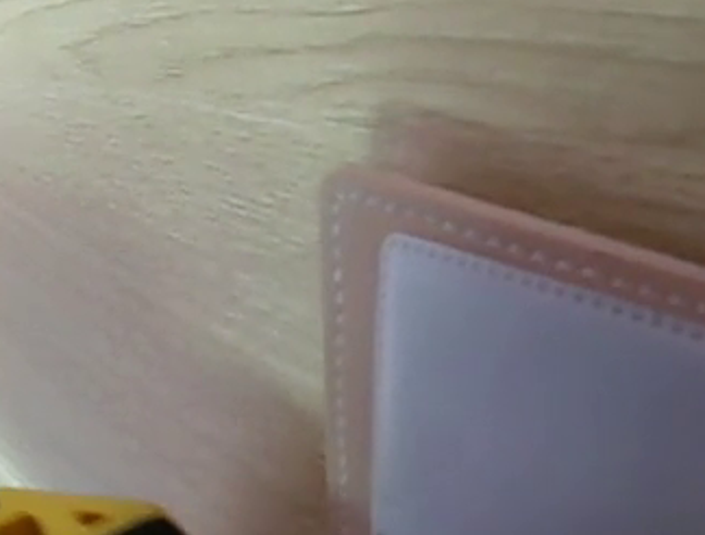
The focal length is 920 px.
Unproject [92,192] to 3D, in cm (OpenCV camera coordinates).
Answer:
(-5.9, -1.7, 19.8)

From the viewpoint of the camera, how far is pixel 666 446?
0.087 m

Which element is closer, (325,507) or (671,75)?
(671,75)

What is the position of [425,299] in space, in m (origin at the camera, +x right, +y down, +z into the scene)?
(0.009, 0.004, 0.114)

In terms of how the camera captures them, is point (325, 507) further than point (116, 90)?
No

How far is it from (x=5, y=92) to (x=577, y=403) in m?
0.203

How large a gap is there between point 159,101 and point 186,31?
17mm

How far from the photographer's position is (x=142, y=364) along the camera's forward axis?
0.623ft

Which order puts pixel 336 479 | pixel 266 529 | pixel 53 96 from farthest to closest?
pixel 53 96
pixel 266 529
pixel 336 479

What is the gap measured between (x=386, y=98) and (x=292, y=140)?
2.2cm

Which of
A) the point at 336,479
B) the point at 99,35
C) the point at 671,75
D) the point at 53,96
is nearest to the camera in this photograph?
the point at 671,75

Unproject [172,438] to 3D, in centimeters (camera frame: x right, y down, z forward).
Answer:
(-3.8, 3.4, 18.4)

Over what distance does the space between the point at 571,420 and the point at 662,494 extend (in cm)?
1.4

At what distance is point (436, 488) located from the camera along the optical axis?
11.8 centimetres

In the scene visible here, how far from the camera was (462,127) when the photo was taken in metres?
0.107

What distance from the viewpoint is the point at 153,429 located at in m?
0.192

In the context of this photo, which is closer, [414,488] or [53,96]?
[414,488]

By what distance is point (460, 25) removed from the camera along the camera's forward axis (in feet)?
0.342

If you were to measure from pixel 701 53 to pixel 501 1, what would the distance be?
0.026m

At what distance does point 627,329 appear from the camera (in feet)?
0.294

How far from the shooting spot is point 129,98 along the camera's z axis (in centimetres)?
17.6

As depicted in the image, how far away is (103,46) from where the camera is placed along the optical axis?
18.4 centimetres
